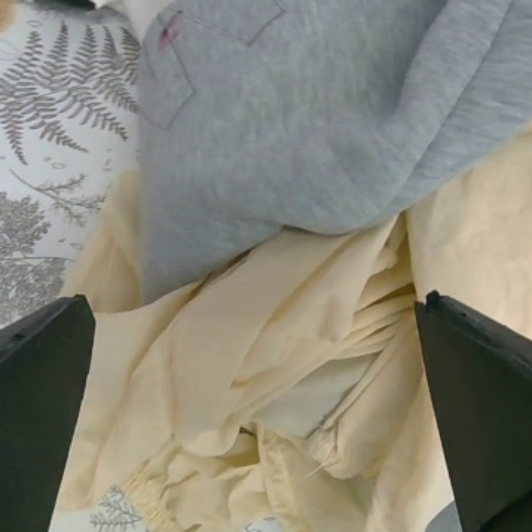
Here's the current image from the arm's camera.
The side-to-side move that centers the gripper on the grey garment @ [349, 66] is 4.1 cm right.
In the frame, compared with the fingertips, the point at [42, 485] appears lower.
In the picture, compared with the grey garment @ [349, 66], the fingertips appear lower.
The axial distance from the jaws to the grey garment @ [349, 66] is 14.3 cm.
